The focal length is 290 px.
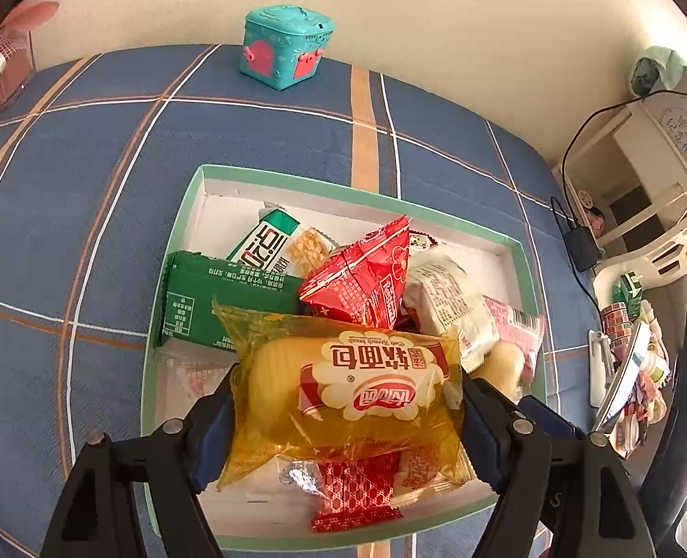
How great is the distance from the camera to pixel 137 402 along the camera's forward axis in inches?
5.21

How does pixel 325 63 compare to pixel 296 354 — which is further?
pixel 325 63

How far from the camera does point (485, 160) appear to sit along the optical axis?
1.125 ft

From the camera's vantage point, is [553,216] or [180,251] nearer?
[180,251]

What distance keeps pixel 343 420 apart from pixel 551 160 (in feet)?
2.275

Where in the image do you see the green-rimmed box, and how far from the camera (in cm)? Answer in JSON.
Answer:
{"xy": [194, 192], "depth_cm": 17.1}

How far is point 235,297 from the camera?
0.424ft

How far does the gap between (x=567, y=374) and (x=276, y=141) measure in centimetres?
40.0

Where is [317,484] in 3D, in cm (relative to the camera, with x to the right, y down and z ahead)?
(-1.5, 11.8, 13.8)

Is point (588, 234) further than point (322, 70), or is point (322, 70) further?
point (588, 234)

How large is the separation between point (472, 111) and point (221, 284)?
503 mm

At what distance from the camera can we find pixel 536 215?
345mm

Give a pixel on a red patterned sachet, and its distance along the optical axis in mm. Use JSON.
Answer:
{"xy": [356, 497], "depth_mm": 140}

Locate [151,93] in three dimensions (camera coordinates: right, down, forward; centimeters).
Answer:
(-20.1, -19.7, 21.1)

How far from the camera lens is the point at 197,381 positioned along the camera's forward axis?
126 mm

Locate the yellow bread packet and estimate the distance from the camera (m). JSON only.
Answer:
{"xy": [347, 387], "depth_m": 0.080}

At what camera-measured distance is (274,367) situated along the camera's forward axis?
8.2 centimetres

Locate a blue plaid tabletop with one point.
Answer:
(85,202)

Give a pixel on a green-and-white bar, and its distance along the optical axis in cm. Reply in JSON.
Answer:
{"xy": [271, 245], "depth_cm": 16.8}

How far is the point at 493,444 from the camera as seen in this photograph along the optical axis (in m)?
0.063

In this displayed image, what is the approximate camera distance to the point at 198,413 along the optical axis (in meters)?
0.074

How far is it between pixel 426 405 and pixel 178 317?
11.6 cm

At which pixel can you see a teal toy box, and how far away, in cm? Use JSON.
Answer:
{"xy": [286, 45], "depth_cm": 21.5}
